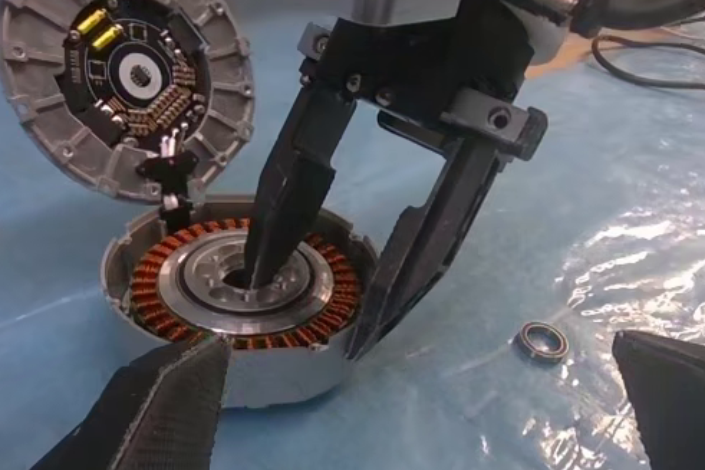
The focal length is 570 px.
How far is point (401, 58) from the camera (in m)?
0.15
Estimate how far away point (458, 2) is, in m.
0.14
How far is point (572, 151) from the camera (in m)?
0.36
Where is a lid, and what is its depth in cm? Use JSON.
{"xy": [124, 52], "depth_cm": 20.3}
